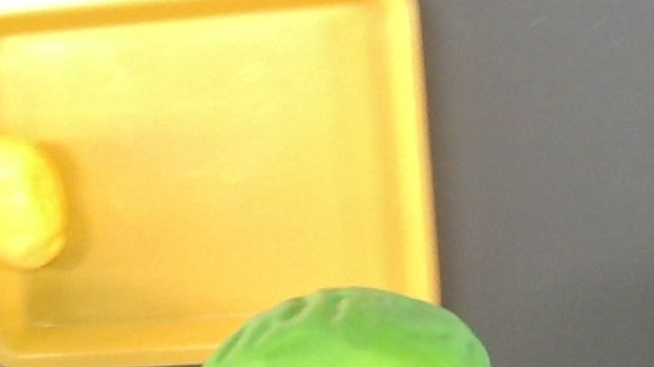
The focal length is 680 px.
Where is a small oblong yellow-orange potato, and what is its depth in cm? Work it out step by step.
Position in the image: (13, 187)
Opposite edges: (15, 137), (15, 267)
Span in pixels = 267 − 137 = 130 px
Physical span ≈ 8.8 cm
Distance from the camera = focal length × physical span ÷ span in pixels = 680 × 8.8 ÷ 130 = 46.0 cm
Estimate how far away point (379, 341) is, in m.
0.12
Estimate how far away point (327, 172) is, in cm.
48.2
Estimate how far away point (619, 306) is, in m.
0.49
